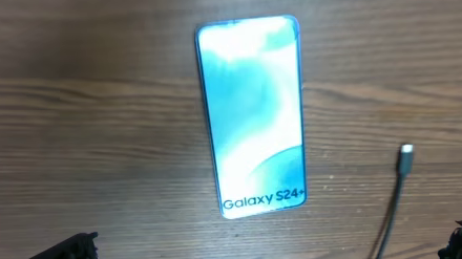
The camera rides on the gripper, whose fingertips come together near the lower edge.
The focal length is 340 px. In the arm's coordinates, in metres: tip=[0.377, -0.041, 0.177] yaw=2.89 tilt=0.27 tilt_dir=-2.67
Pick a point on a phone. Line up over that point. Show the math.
Phone: pixel (248, 48)
Where the gripper would land: (213, 113)
Offset right in the picture ~ 0.027 m
Offset up in the picture ~ 0.049 m
Picture right, in the arm's axes = (cos(yaw), sin(yaw)) = (cos(2.89), sin(2.89)) = (-0.969, 0.249)
Picture up, in the arm's axes = (-sin(yaw), cos(yaw)) = (-0.249, -0.969)
Move = offset right * picture right + offset up * picture up = 0.027 * (-0.969, 0.249) + 0.049 * (-0.249, -0.969) = (-0.038, -0.041) m
New position = tip + move = (0.377, -0.041) + (-0.038, -0.041) = (0.339, -0.082) m
Length of the move = sqrt((-0.038)**2 + (-0.041)**2) = 0.056 m
Lined up already (within 0.02 m)? 0.056 >= 0.02, so no
